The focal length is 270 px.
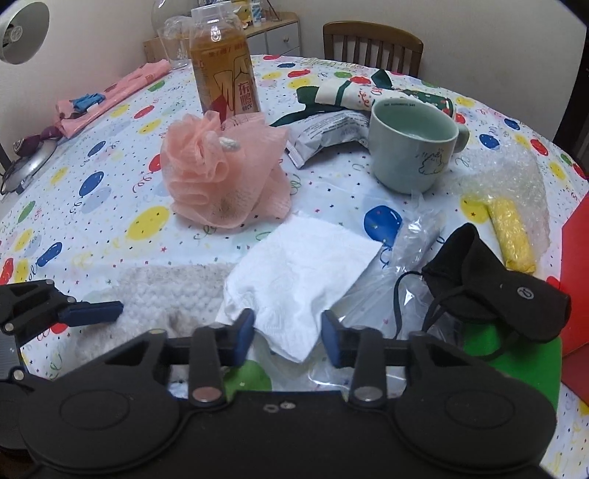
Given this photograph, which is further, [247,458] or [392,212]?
[392,212]

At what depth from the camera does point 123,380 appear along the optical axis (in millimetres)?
54

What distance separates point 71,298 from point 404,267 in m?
0.259

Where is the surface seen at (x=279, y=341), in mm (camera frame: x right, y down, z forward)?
(-5, 49, 145)

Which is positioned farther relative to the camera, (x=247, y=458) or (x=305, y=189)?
(x=305, y=189)

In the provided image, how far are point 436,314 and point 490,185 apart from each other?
0.229 m

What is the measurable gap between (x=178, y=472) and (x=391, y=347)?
0.074 metres

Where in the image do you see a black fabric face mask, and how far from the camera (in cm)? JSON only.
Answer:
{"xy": [497, 291], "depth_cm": 12.9}

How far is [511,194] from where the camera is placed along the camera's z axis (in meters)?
0.254

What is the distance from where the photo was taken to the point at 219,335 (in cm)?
9.4

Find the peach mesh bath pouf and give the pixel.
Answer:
[221, 170]

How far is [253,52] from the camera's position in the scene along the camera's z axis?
2.597 ft

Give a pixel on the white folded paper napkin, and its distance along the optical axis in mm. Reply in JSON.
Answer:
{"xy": [298, 269], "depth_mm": 191}

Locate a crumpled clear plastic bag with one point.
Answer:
(409, 251)

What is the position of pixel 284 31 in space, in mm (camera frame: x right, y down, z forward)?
(-22, -930, 883)

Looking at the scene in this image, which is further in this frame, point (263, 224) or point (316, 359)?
point (263, 224)

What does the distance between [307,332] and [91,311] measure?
16.6cm

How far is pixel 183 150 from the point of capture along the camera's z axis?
0.658ft

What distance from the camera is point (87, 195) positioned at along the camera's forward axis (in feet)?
1.028

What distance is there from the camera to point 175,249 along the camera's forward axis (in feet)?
0.788

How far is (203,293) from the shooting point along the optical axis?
0.193 meters
